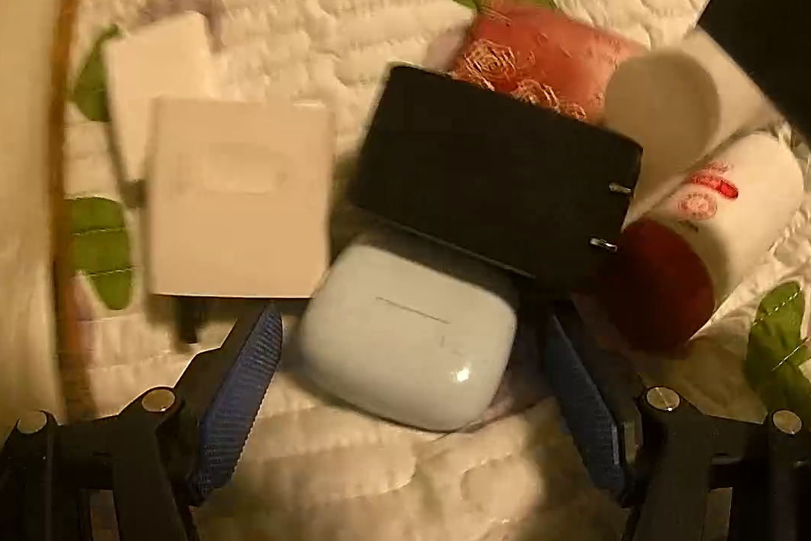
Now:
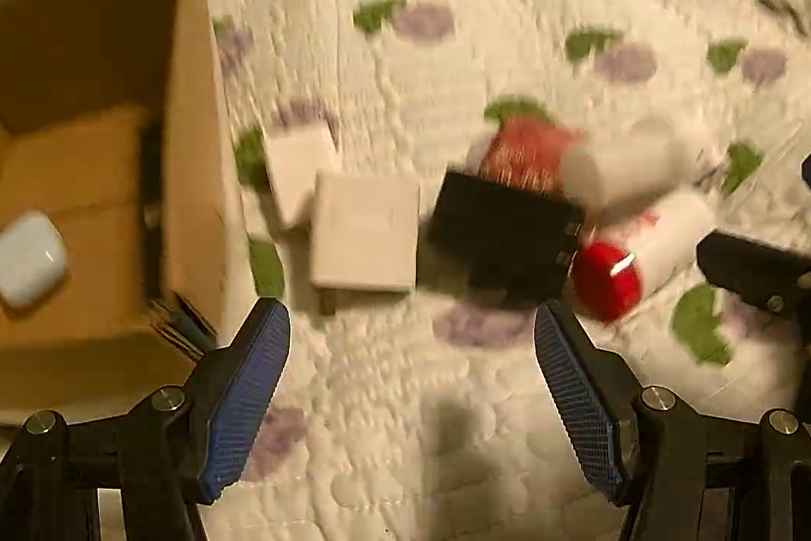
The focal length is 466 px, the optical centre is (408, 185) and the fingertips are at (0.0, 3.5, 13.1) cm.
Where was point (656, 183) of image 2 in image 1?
[737, 125]
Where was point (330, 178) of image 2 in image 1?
[176, 106]
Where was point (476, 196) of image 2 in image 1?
[446, 109]
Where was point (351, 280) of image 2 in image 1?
[210, 287]
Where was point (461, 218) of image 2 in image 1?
[416, 153]
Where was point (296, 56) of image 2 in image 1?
out of view
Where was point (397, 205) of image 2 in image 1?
[293, 148]
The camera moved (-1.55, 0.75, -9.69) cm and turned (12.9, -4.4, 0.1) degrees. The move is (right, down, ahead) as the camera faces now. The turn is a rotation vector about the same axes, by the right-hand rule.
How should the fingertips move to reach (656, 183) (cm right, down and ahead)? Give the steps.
Same point in image 1: (737, 125)
Lens distortion: too large to triangulate
Depth by eye ≈ 20.2 cm
Right of the camera ≈ 12.0 cm
Down from the camera ≈ -0.1 cm
Offset = (right, down, depth) - fingertips = (12.0, -0.1, 20.2) - (0.0, 3.5, 13.1) = (12.0, -3.6, 7.1) cm
Between the fingers? no
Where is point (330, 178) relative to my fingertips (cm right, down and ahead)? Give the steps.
Same point in image 1: (176, 106)
Lens distortion: too large to triangulate
Depth by eye ≈ 20.8 cm
Right of the camera = (x - centre x) * depth / focal length = (330 - 408) * 20.8 / 466 = -3.5 cm
Down from the camera = (y - centre y) * depth / focal length = (178 - 185) * 20.8 / 466 = -0.3 cm
Offset = (right, down, depth) - fingertips = (-3.5, -0.3, 20.8) - (0.0, 3.5, 13.1) = (-3.5, -3.8, 7.7) cm
Between the fingers? no
